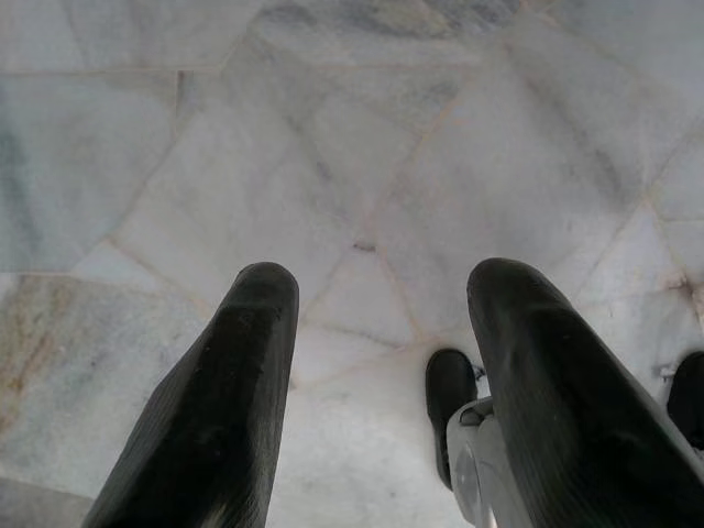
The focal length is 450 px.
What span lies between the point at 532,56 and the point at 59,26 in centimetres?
72.3

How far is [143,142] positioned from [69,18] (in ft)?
0.765

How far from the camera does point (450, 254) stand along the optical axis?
25.36 inches

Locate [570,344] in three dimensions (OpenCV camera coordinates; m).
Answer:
(0.032, 0.012, 0.067)

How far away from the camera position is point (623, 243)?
63.5cm

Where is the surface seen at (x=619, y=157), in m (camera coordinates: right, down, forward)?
(0.379, -0.151, 0.640)

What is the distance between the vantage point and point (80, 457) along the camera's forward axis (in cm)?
67.2

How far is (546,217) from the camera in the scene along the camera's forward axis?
0.641 metres

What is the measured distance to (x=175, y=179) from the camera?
0.674 m

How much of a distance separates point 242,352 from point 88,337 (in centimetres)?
73.0

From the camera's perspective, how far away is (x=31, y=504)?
2.214 ft

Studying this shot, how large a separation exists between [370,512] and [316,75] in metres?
0.642

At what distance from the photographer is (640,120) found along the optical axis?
640 millimetres

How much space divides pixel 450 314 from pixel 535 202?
7.90 inches

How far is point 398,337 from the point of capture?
0.643 m

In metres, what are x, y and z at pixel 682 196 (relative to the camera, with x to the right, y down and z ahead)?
(0.464, -0.095, 0.634)

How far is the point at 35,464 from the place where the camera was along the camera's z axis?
2.218 feet

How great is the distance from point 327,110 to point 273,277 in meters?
0.614
